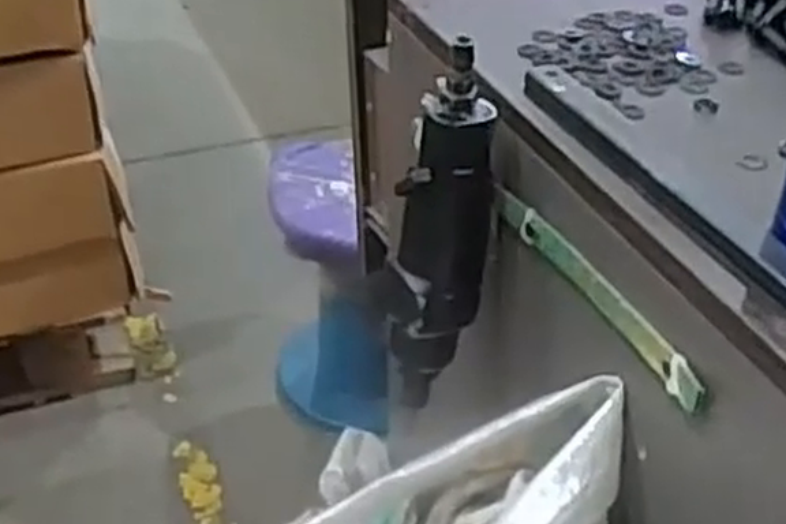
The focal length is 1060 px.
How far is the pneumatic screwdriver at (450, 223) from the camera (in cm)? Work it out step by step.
Edges: (457, 36), (436, 377)
True span parallel to the image plane ~ 19.5 cm
Apparent span = sqrt((457 - 436)**2 + (377 - 36)**2) = 342 px
Depth = focal length * true span / apparent span = 1060 * 19.5 / 342 = 60.4 cm
